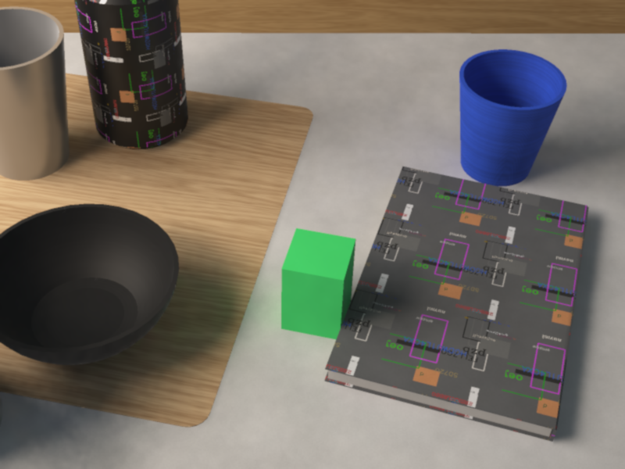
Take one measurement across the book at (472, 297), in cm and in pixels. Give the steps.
Actual size ~ 13.7 cm
Edge pixels: (363, 268), (571, 324)
Apparent size = sqrt((571 - 363)**2 + (324 - 268)**2) = 215 px
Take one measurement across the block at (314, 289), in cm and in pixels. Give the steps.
Actual size ~ 6.5 cm
Edge pixels: (307, 333), (325, 233)
Apparent size = sqrt((325 - 307)**2 + (333 - 233)**2) = 102 px
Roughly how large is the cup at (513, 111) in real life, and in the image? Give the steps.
Actual size ~ 10.0 cm
Edge pixels: (513, 50), (513, 184)
Apparent size = 184 - 50 = 134 px
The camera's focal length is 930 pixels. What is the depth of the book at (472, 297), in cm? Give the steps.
Distance = focal length * actual size / apparent size = 930 * 13.7 / 215 = 59.3 cm
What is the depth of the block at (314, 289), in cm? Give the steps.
Distance = focal length * actual size / apparent size = 930 * 6.5 / 102 = 59.3 cm
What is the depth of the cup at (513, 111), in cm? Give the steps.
Distance = focal length * actual size / apparent size = 930 * 10.0 / 134 = 69.4 cm
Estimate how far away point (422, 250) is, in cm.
63.1
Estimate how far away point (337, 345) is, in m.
0.569
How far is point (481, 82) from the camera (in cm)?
70.2
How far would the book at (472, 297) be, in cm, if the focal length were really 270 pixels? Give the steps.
Distance = focal length * actual size / apparent size = 270 * 13.7 / 215 = 17.2 cm
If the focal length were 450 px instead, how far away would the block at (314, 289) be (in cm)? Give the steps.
Distance = focal length * actual size / apparent size = 450 * 6.5 / 102 = 28.7 cm
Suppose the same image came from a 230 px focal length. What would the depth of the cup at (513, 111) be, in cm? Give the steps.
Distance = focal length * actual size / apparent size = 230 * 10.0 / 134 = 17.2 cm
